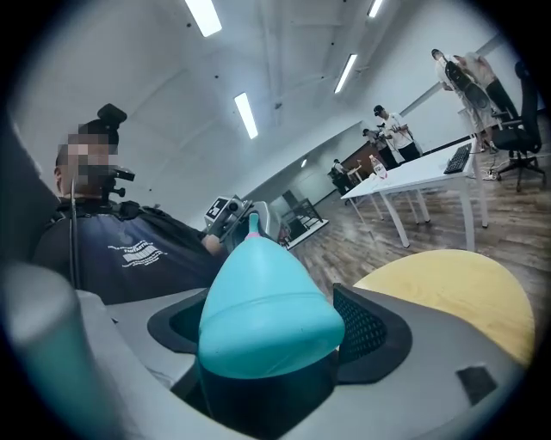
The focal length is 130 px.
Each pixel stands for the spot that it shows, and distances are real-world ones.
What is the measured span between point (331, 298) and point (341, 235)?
172.3 centimetres

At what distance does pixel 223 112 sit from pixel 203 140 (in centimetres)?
101.7

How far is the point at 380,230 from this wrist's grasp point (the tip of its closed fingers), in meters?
2.60

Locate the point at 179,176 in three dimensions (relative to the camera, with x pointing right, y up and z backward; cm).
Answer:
(-324.0, 150.3, -376.4)

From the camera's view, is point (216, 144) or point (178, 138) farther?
point (216, 144)

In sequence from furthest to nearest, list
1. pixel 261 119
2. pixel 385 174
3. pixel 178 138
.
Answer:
pixel 261 119
pixel 178 138
pixel 385 174

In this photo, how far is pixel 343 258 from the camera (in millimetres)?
2041

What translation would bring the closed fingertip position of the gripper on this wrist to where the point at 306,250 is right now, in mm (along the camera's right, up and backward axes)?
(894, -768, -3321)

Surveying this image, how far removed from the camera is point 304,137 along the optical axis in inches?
160.18

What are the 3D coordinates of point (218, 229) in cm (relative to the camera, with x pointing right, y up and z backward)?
(-12.4, -1.9, -27.5)

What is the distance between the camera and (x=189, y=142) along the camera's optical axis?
2924 millimetres

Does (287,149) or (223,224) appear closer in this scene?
(223,224)

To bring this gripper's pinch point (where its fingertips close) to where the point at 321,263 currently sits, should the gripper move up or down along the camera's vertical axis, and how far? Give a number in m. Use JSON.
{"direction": "down", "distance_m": 0.791}

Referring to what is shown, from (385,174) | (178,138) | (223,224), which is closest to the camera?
(223,224)

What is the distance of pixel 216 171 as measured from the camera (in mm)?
3928

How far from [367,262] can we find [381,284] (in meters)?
1.49

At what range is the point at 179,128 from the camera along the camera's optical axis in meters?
2.35

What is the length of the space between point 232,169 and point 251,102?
208.4 centimetres

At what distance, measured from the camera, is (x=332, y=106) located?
3923 mm

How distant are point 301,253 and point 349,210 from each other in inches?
83.45

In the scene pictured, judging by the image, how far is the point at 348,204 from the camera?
4626 mm

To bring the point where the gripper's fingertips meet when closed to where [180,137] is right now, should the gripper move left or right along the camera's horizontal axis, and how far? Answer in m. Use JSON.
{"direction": "left", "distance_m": 2.411}

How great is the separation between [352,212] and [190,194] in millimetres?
5215

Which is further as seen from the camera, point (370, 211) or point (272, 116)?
point (272, 116)

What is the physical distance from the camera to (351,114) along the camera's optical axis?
12.997ft

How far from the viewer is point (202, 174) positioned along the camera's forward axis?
152.82 inches

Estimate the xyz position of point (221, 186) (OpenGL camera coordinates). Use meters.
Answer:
(-1.705, 1.117, -3.990)
